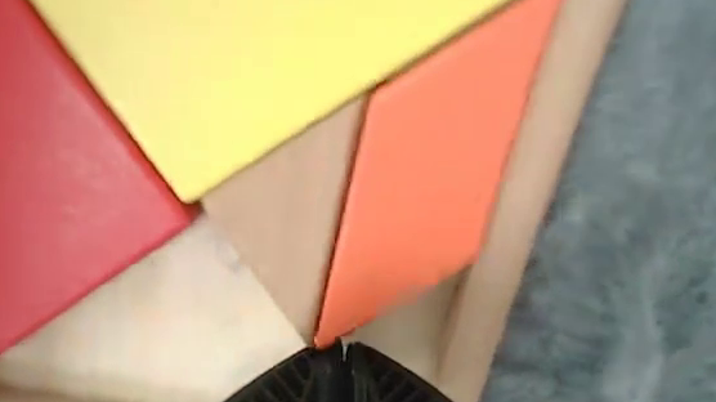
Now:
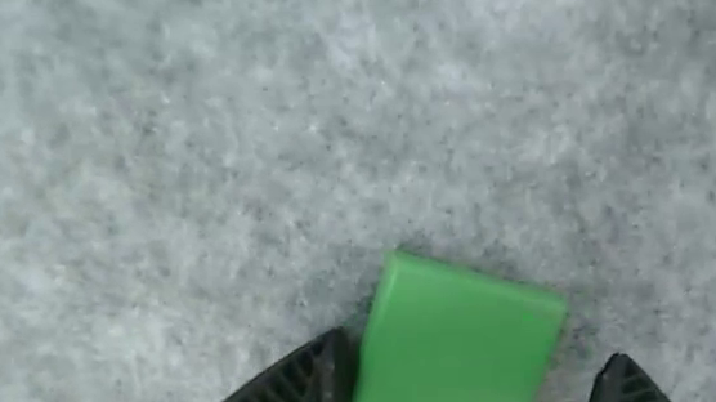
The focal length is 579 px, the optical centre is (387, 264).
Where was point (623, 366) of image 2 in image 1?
on the gripper
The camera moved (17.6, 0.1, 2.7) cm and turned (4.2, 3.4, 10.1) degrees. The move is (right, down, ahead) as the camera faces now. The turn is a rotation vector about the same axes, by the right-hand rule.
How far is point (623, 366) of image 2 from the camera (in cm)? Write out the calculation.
Match in image 1: it moves with the camera, so can't triangulate
Depth by eye ≈ 11.3 cm
